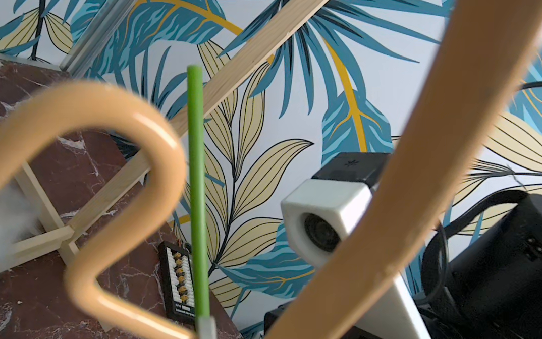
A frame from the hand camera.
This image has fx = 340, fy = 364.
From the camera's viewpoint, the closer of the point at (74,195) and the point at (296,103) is the point at (74,195).
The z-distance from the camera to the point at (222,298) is 770 millimetres.
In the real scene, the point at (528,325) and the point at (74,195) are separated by 563 millimetres, point to point.
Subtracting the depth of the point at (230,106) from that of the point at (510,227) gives -514 millimetres.
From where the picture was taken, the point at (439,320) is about 215 millimetres away.
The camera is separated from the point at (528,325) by 193 millimetres.
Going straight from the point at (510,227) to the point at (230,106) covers 575 millimetres.
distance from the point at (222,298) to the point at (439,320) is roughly 625 millimetres
